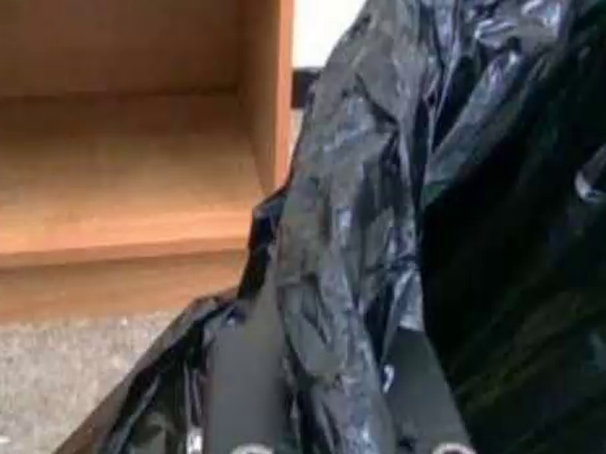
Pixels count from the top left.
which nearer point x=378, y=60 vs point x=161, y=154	point x=378, y=60
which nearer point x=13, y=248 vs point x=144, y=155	point x=13, y=248
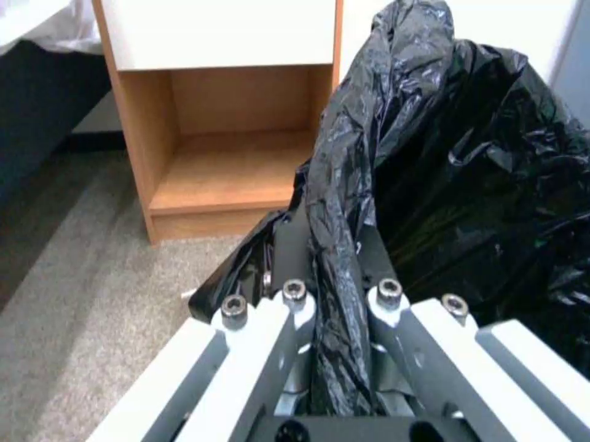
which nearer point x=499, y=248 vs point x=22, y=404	point x=499, y=248
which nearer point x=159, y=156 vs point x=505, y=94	point x=505, y=94
